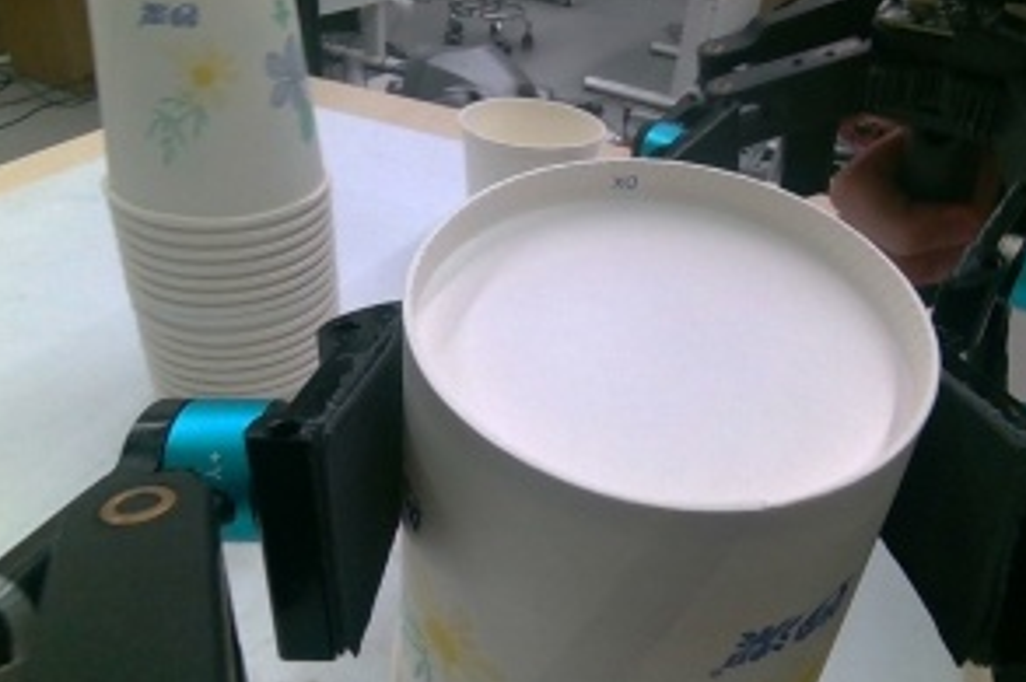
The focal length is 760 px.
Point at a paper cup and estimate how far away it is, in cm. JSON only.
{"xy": [670, 347], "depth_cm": 7.5}
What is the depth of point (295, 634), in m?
0.077
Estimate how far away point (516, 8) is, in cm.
344.5
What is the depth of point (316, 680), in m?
0.217
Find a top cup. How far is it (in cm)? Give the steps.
Position in the image: (197, 36)
Endpoints: (101, 80), (302, 56)
Apparent size = √((302 − 101)² + (80 − 56)²) = 202 px
Physical size ≈ 5.7 cm
Depth = focal length × physical size / apparent size = 760 × 5.7 / 202 = 21.4 cm
